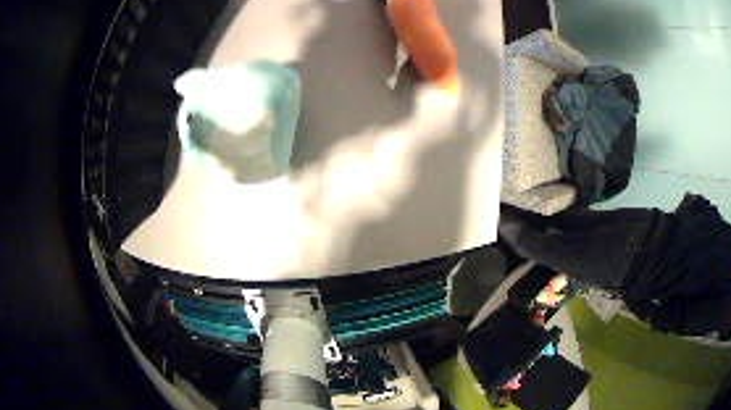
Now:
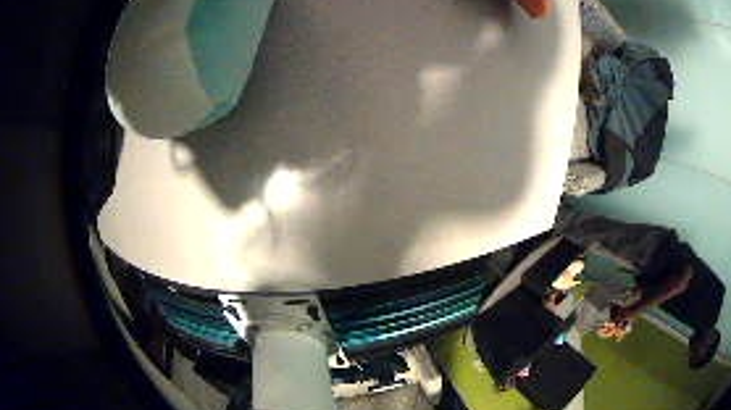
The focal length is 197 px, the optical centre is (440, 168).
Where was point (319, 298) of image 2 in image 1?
[319, 291]
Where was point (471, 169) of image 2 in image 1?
[414, 199]
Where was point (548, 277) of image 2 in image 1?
[531, 293]
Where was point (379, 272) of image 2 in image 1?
[360, 265]
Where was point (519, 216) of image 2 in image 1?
[464, 233]
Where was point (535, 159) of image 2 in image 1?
[465, 189]
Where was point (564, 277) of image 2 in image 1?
[546, 291]
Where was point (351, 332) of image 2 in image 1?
[342, 325]
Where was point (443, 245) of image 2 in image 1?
[401, 249]
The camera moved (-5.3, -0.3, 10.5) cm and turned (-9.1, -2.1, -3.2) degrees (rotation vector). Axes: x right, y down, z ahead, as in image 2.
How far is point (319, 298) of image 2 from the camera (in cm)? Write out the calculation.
Match in image 1: (319, 291)
Lens distortion: too large to triangulate
Estimated depth ≈ 16.8 cm
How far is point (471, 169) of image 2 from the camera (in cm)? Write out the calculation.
Match in image 1: (414, 199)
Lens distortion: small
Without the rotation = (414, 199) rotated by (9.1, 2.1, 3.2) degrees = (421, 166)
Disparity in x = 421 − 471 = -50 px
Pixels from centre = 421 − 440 = -19 px
Depth = (focal length × move right − pixels from centre × move ahead) ÷ disparity = (197 × (-5.3) − (-19) × 10.5) ÷ (-50) = (-1044.1 − (-199.5)) ÷ (-50) = -844.6 ÷ (-50) = 16.9 cm
